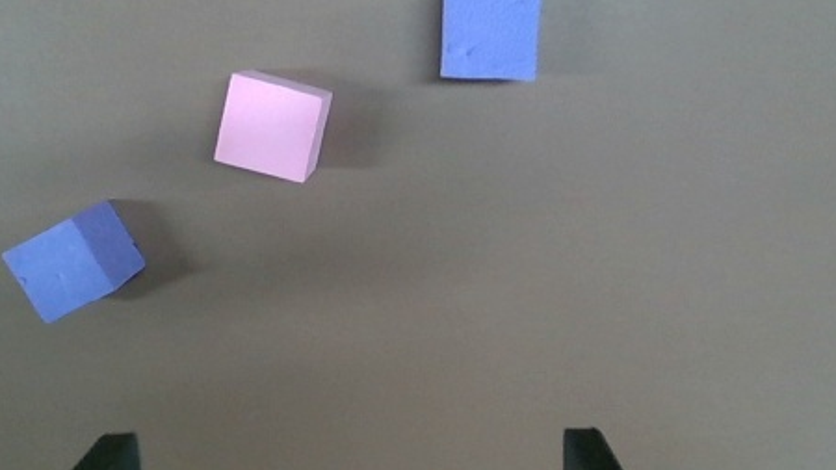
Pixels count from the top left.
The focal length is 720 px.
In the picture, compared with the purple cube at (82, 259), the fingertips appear lower.
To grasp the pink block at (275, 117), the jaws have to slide left.
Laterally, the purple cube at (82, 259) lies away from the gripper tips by 20.6 centimetres to the left.
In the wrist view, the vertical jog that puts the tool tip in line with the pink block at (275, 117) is 6.3 centimetres up.
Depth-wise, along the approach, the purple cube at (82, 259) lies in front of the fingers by 32.9 centimetres.
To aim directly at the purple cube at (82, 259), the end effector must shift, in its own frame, down.
